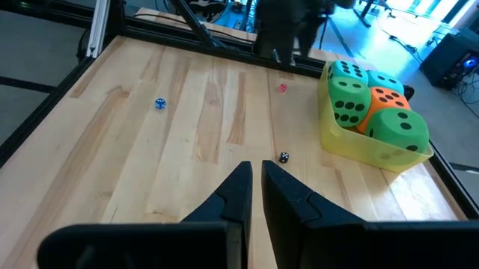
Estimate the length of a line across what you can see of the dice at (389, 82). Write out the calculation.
True size ≈ 8.0 cm
Endpoints: (368, 77), (403, 86)
Size in pixels = sqrt((403 - 368)^2 + (86 - 77)^2) = 36 px
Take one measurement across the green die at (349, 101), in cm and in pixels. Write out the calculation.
True size ≈ 7.1 cm
Endpoints: (331, 101), (370, 101)
Size in pixels = 370 - 331 = 39 px
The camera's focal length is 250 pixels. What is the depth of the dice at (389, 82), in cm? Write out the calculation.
Distance = focal length * true size / size in pixels = 250 * 8.0 / 36 = 55.6 cm
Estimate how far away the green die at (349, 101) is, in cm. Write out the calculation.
Distance = focal length * true size / size in pixels = 250 * 7.1 / 39 = 45.5 cm
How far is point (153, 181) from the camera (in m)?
0.342
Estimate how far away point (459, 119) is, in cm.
261.9
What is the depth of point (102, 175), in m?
0.330
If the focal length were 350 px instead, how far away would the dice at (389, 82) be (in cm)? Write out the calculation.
Distance = focal length * true size / size in pixels = 350 * 8.0 / 36 = 77.8 cm
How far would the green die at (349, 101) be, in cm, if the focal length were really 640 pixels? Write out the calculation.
Distance = focal length * true size / size in pixels = 640 * 7.1 / 39 = 116.5 cm
